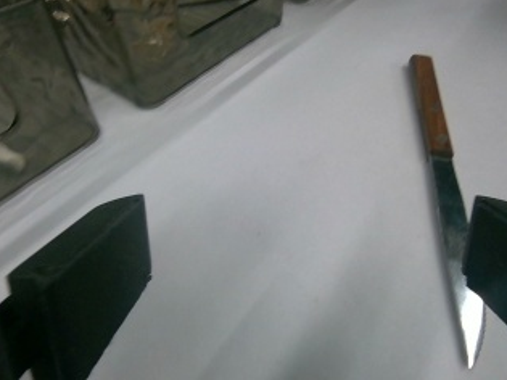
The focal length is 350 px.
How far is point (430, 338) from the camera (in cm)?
14.0
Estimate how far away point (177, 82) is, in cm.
22.0
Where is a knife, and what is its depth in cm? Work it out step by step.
Position in the image: (441, 177)
Endpoints: (438, 212), (464, 207)
Apparent size = sqrt((464 - 438)**2 + (212 - 207)**2) = 26 px
Real size ~ 1.4 cm
Distance = focal length * real size / apparent size = 350 * 1.4 / 26 = 18.8 cm
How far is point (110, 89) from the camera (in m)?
0.222
